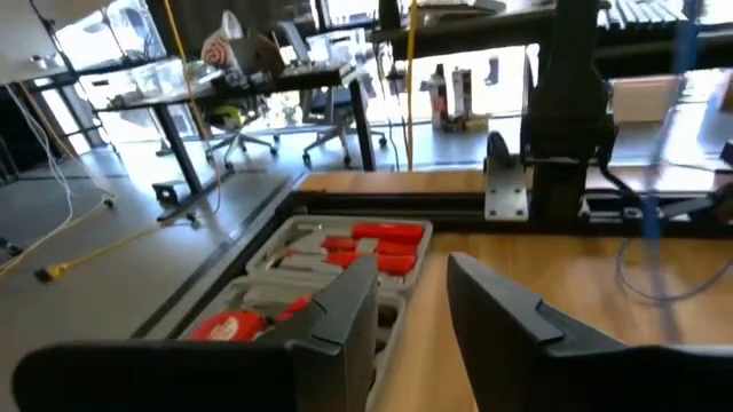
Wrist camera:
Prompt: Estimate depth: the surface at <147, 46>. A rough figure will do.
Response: 327 centimetres

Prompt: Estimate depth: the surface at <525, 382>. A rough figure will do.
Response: 6 centimetres

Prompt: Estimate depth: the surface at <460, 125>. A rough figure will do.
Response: 302 centimetres

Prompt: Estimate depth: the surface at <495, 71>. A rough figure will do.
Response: 297 centimetres

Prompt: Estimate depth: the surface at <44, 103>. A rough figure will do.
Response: 350 centimetres

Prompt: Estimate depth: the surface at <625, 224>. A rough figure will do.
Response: 40 centimetres

